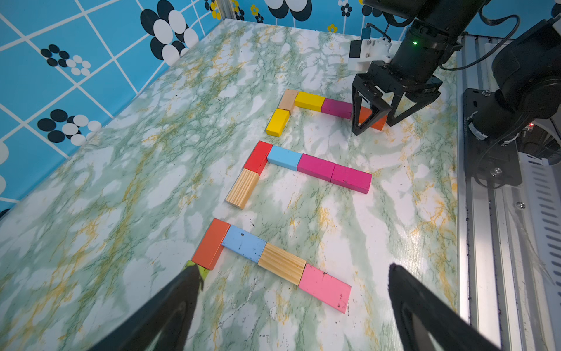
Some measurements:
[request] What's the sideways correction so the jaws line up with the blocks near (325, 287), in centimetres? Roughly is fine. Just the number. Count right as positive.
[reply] +4
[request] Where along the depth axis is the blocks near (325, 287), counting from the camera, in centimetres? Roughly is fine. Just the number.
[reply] 24
